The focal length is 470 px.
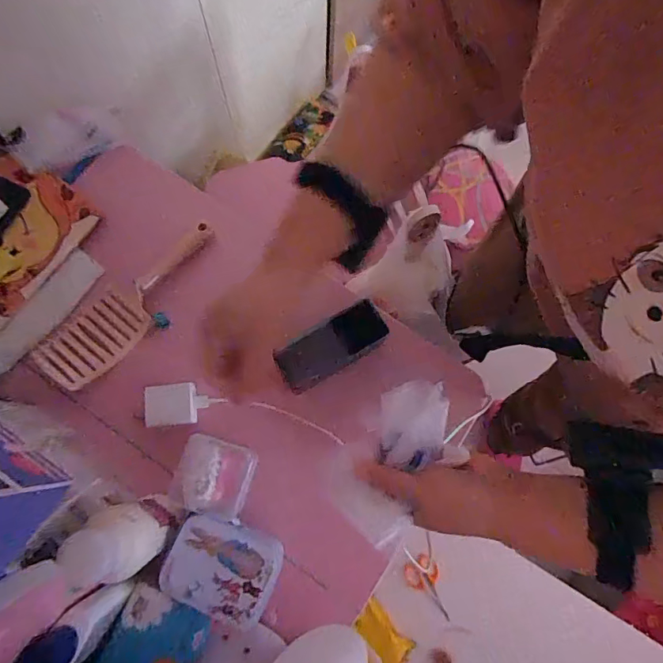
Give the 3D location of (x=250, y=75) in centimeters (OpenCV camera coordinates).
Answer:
(-20.9, -65.9, 120.7)

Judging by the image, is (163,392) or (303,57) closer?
(163,392)

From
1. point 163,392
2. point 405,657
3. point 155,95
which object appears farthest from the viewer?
point 155,95

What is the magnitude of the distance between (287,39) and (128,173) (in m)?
0.79

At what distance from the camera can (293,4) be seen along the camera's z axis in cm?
109.7

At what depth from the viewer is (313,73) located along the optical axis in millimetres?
1312

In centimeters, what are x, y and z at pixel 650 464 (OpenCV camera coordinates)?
(22.8, 9.5, 33.5)

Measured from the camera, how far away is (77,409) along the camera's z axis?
1.715 ft

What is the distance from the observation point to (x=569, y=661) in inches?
29.73

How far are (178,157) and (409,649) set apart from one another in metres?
1.22

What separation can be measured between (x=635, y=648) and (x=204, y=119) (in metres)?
1.44

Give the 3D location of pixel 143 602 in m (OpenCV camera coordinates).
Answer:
(-0.184, 0.266, 0.460)

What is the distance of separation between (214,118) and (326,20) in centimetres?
37.6

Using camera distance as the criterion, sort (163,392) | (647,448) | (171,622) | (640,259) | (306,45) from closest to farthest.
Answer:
(640,259), (647,448), (171,622), (163,392), (306,45)

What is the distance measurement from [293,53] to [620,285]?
124.7 cm

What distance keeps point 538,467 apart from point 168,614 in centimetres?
36.9

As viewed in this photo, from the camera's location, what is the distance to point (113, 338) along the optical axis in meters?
0.56

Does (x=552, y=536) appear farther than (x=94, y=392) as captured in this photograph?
No

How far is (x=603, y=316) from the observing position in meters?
0.23

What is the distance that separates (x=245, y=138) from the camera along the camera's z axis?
135.2 centimetres

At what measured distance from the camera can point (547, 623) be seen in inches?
30.37

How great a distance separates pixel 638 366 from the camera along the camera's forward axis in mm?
228

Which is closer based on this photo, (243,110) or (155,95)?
(155,95)
